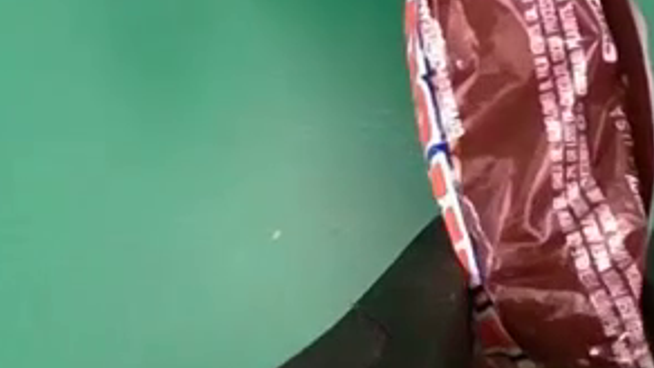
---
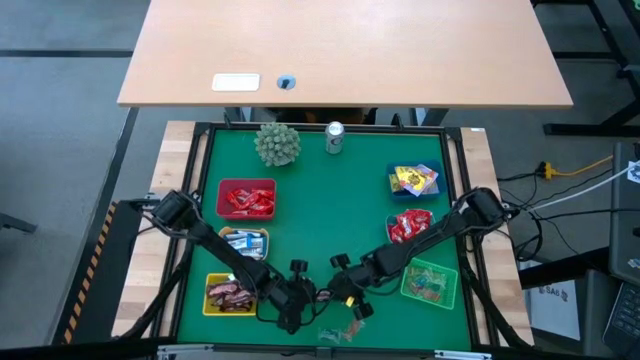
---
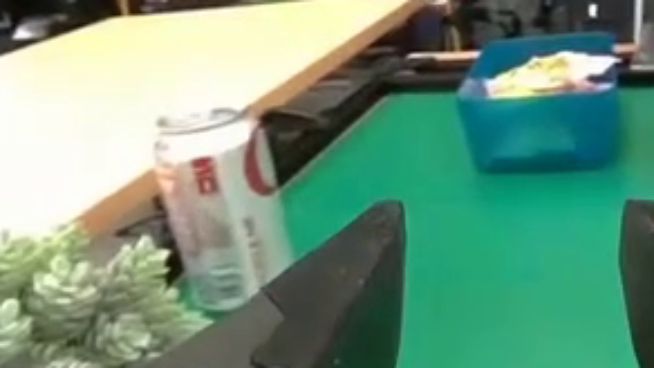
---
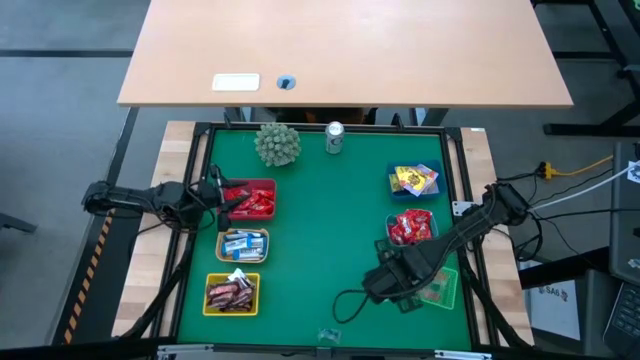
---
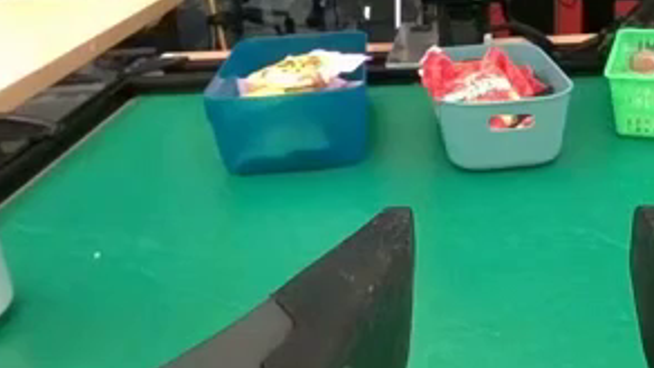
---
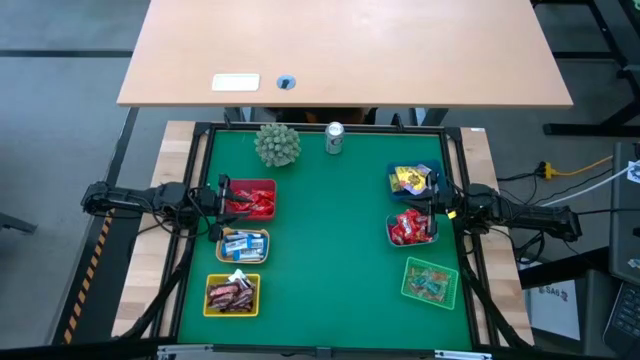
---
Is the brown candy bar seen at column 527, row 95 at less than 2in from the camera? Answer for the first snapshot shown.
No.

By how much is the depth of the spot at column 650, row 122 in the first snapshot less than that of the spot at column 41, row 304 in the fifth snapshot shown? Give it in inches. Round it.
15in.

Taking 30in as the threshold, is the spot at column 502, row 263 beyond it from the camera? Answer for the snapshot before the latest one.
No.

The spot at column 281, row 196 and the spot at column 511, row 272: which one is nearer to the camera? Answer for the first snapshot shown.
The spot at column 511, row 272.

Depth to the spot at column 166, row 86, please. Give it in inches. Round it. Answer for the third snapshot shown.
37in.

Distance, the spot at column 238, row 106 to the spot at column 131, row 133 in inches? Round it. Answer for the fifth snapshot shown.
7in.

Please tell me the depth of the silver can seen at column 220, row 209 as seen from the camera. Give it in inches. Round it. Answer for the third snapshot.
17in.

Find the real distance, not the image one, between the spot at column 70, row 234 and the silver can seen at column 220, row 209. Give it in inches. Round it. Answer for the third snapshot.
6in.

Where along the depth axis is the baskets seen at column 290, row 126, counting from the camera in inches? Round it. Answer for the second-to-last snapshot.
22in.

